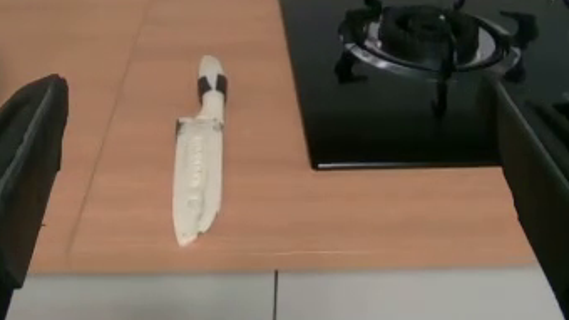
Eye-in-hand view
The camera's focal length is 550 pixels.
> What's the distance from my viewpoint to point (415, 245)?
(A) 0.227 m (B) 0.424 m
B
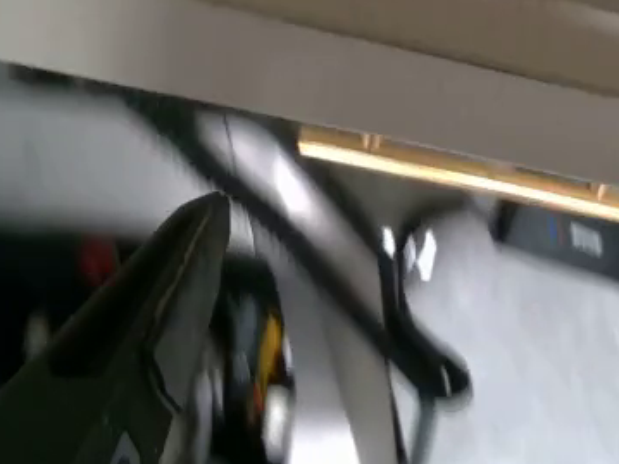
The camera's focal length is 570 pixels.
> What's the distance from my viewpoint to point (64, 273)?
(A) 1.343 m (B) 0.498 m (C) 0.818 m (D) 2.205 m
B
